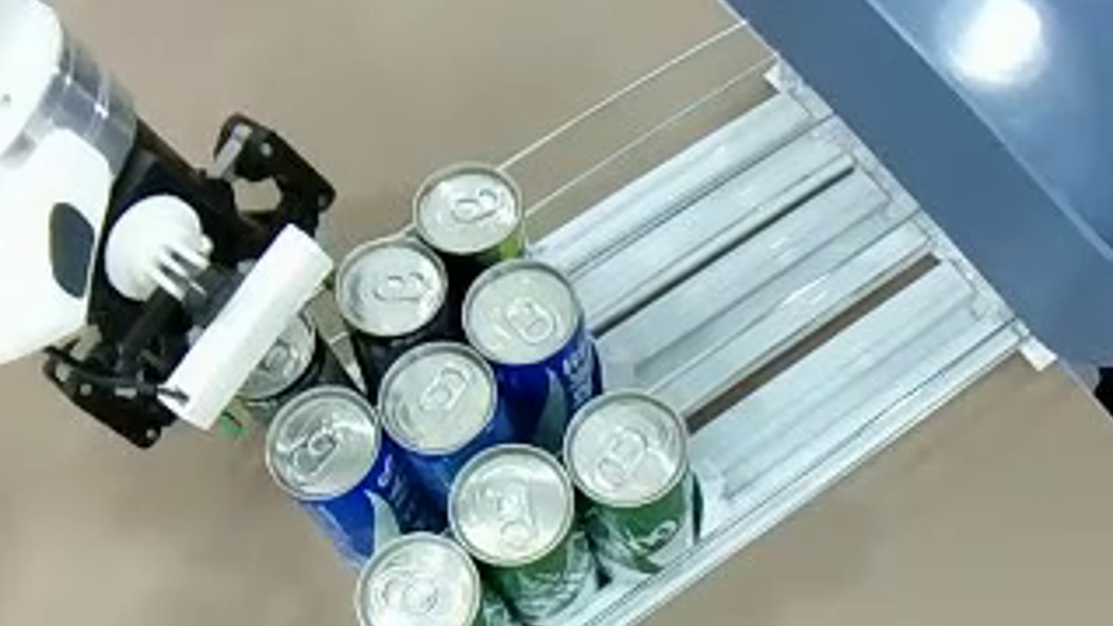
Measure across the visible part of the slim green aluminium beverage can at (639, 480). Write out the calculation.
True size ~ 4.4 cm
Endpoints: (585, 498), (688, 464)
Size in pixels = sqrt((688 - 585)**2 + (498 - 464)**2) = 108 px
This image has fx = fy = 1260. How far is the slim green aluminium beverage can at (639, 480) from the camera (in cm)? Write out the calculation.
Distance = focal length * true size / size in pixels = 1260 * 4.4 / 108 = 51.3 cm
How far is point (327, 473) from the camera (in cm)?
51.9
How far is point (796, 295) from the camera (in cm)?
68.7
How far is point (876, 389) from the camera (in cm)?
66.5
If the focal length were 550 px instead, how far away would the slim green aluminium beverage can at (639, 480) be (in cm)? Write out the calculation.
Distance = focal length * true size / size in pixels = 550 * 4.4 / 108 = 22.4 cm
